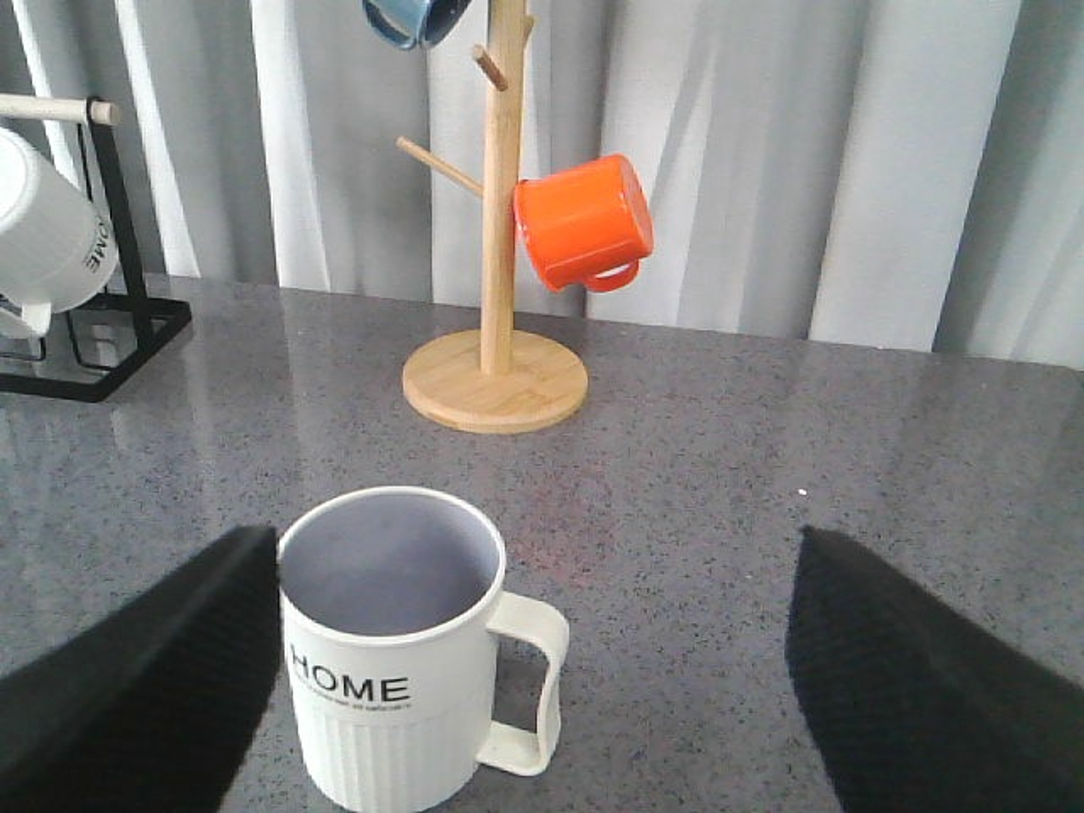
The cup at (581,219) is approximately 0.082 m in width.
Along the camera's viewing axis, the cup at (581,219) is 0.505 m out.
